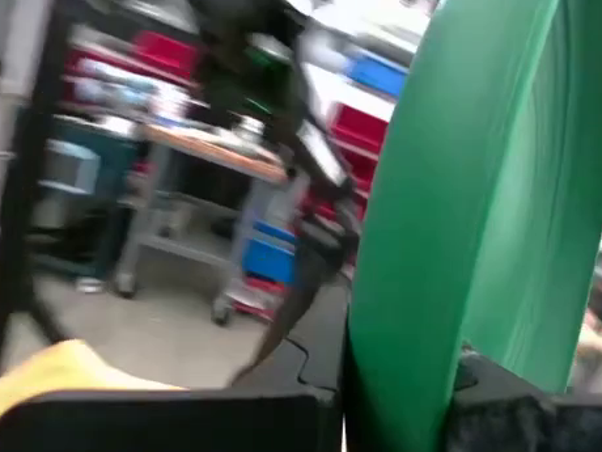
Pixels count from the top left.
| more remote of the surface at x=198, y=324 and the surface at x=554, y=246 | the surface at x=198, y=324 |
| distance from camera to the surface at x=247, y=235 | 249.8 cm |
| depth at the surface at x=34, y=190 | 48.5 cm |
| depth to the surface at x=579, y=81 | 15.8 cm |
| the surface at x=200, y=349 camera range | 226.0 cm |
